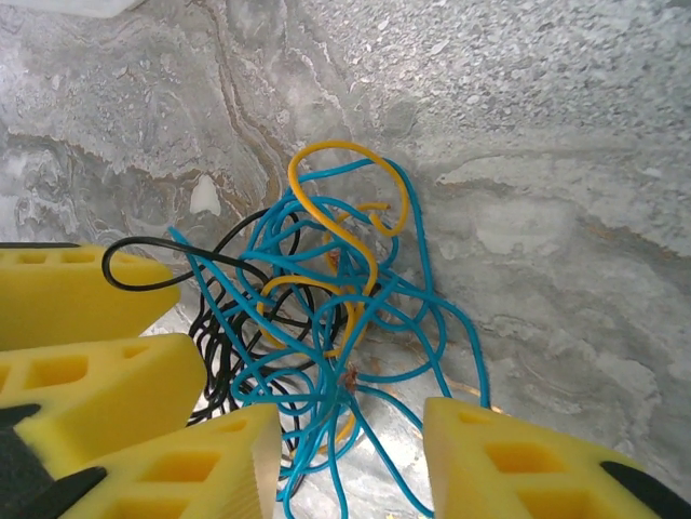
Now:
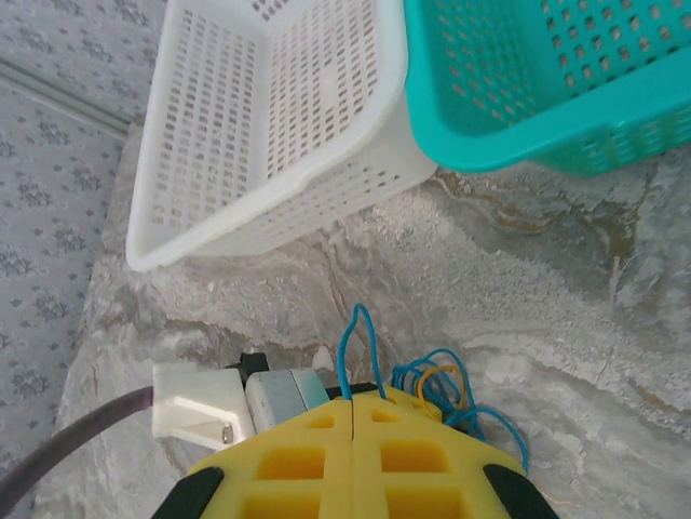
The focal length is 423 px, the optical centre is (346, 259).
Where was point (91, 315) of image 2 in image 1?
out of view
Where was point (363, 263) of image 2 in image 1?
[271, 24]
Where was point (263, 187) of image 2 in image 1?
out of view
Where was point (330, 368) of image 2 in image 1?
[216, 211]
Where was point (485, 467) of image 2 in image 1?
on the gripper
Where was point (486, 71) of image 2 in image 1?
out of view
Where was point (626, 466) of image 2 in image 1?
out of view
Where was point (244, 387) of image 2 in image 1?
moved
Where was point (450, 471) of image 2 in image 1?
on the gripper
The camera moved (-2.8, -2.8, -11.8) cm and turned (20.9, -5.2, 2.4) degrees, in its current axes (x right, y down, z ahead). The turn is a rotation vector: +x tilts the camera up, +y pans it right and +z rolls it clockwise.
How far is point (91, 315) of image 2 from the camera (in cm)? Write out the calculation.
In image 1: out of view, so can't triangulate
Estimated depth: about 62.8 cm
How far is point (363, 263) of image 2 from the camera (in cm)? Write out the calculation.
In image 1: (271, 24)
Lens distortion: small
Corrected for the turn = (271, 24) rotated by (-20.9, 5.2, -2.4) degrees = (311, 202)
Disparity in y = 202 - 263 = -61 px
Pixels from centre = 202 - 259 = -57 px
Depth = (focal length * move down - pixels from centre * move ahead) / disparity = (423 * (-2.8) - (-57) * (-11.8)) / (-61) = (-1184.4 - 672.6) / (-61) = -1857 / (-61) = 30.4 cm
